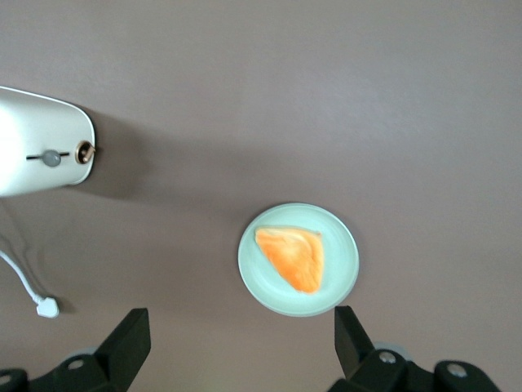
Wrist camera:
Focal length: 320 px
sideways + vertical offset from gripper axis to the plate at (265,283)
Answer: right 0.009 metres; down 0.151 metres
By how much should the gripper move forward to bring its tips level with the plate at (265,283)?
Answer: 0.384 metres
